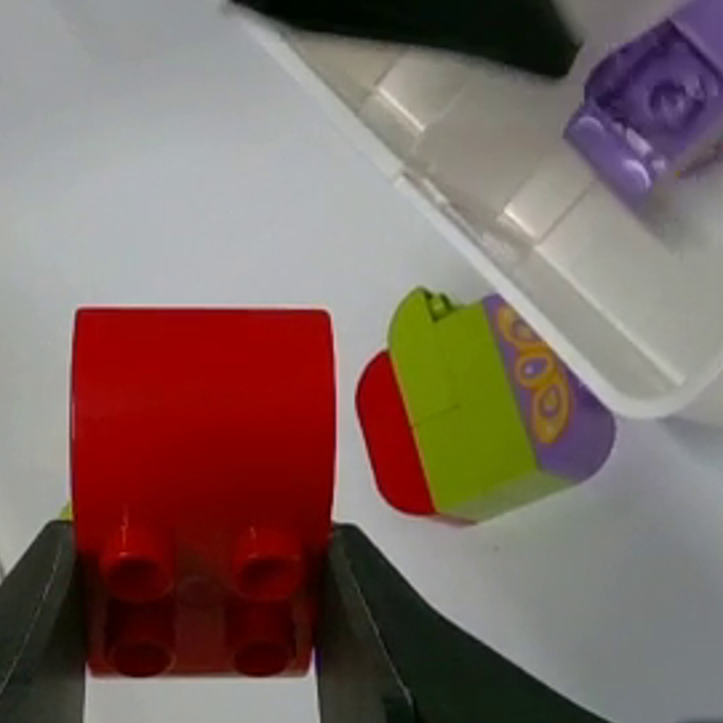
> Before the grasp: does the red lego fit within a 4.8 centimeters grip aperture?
Yes.
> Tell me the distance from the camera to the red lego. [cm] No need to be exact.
12 centimeters.
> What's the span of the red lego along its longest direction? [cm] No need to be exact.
5 centimeters.
